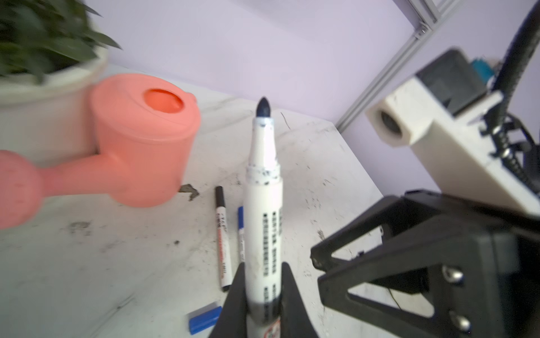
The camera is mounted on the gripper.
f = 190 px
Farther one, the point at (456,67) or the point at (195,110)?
point at (195,110)
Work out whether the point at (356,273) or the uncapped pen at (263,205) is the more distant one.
point at (356,273)
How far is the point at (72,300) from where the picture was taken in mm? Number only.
171
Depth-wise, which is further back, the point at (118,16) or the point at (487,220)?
point at (118,16)
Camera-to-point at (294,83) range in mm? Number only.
556
